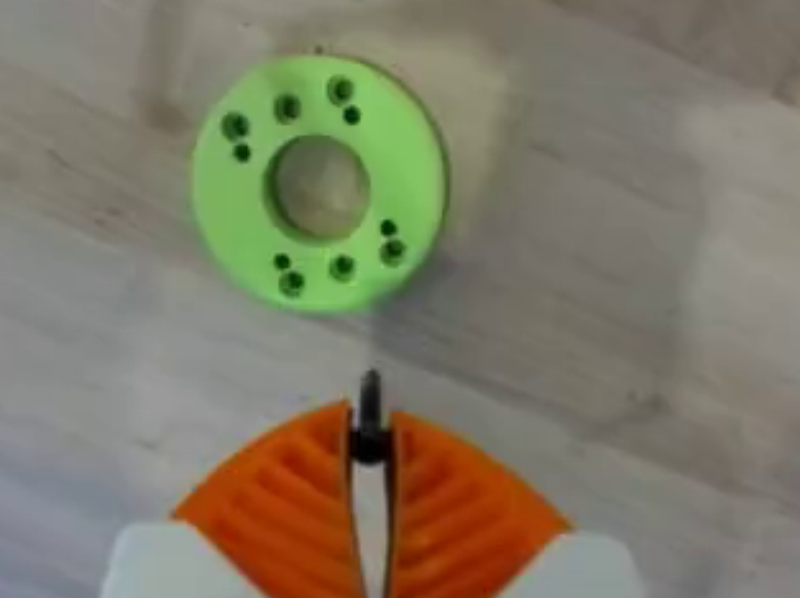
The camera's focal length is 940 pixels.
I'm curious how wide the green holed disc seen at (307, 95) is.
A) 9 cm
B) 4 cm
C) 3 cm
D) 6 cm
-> A
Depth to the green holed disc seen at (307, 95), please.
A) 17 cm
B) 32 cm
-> B
